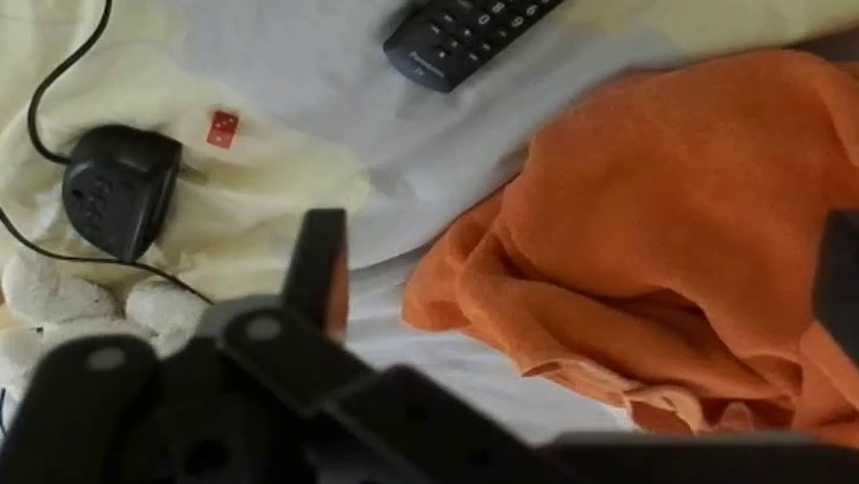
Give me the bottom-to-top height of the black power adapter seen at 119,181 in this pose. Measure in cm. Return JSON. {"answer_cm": 2.4}
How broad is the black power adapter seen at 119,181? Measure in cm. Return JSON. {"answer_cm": 7.1}
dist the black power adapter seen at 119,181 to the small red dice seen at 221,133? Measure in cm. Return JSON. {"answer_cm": 7.5}
